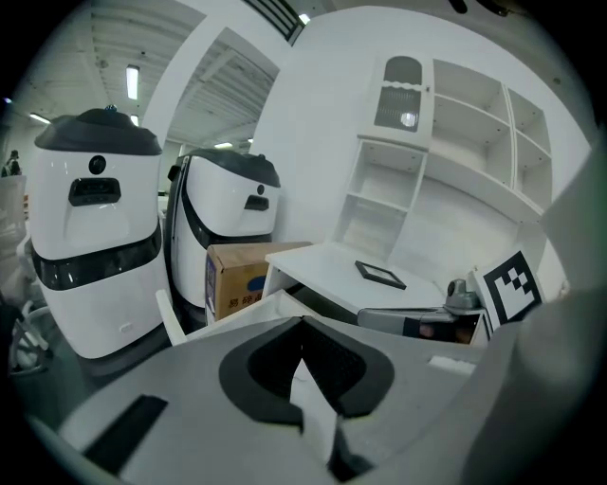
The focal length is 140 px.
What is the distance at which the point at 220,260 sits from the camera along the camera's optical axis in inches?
16.12

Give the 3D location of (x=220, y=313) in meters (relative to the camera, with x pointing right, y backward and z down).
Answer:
(-0.293, -0.442, 0.251)

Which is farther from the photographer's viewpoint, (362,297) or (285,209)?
(285,209)

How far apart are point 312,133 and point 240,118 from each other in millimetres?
3363

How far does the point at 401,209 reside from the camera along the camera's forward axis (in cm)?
47.3

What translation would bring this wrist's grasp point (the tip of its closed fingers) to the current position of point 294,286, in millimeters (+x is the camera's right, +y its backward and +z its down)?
(-39, -424, 113)

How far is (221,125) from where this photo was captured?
3.09 metres

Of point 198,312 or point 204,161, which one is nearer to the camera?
point 204,161

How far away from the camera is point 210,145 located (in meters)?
4.12

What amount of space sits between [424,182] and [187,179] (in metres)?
1.22

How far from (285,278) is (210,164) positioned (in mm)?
584

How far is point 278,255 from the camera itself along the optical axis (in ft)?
1.23

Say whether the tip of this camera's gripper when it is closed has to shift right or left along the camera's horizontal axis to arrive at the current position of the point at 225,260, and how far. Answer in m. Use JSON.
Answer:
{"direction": "left", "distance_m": 0.253}

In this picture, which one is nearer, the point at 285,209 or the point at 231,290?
the point at 231,290

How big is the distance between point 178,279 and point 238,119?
4074 millimetres

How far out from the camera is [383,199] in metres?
0.71

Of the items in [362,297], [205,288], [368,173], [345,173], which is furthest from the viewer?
[345,173]

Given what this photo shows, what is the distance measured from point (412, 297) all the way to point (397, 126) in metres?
0.65

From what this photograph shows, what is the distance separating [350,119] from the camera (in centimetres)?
73.9

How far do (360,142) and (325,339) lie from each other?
0.71 metres

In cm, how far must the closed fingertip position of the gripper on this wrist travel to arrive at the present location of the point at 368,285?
29.9

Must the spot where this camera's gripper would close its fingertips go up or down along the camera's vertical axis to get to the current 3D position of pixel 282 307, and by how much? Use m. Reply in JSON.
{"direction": "down", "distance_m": 0.149}

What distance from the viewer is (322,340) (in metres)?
0.08

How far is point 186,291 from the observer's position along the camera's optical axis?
2.126 ft

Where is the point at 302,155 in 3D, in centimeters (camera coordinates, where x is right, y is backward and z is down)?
(-0.3, -95.9, -64.7)

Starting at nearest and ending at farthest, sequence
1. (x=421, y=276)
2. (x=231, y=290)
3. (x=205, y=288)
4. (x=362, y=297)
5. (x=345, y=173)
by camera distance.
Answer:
1. (x=362, y=297)
2. (x=231, y=290)
3. (x=205, y=288)
4. (x=421, y=276)
5. (x=345, y=173)

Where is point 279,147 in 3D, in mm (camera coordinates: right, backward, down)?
(-196, -1071, -814)
